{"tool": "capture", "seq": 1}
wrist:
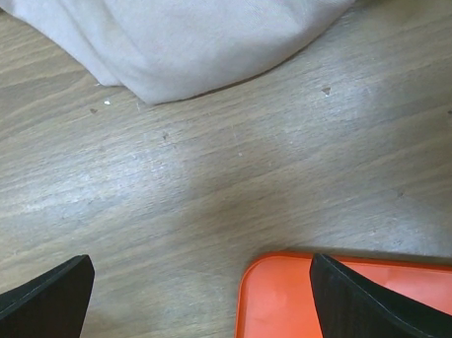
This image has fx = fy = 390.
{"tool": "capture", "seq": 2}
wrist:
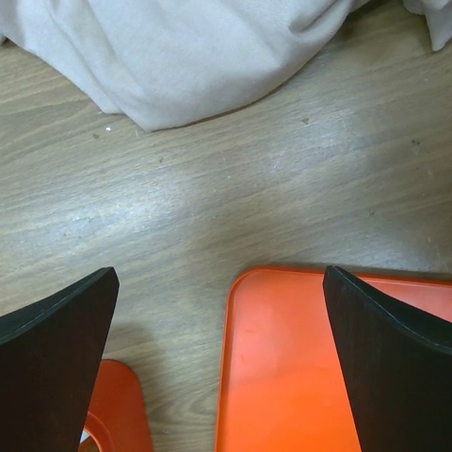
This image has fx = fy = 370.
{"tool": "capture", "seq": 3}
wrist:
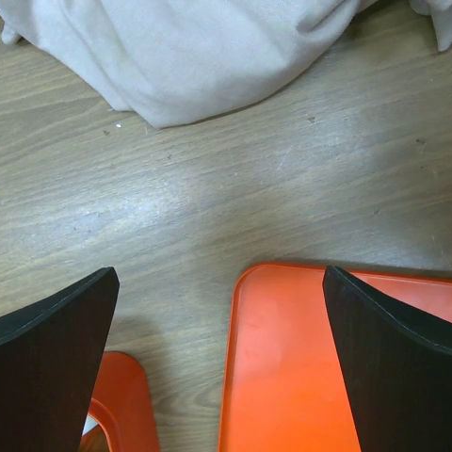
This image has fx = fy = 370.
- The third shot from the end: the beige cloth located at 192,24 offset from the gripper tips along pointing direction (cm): 9.6
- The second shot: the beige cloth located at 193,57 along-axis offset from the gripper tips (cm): 10.6
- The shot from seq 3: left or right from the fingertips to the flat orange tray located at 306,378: right
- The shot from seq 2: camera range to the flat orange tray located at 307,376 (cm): 23.6
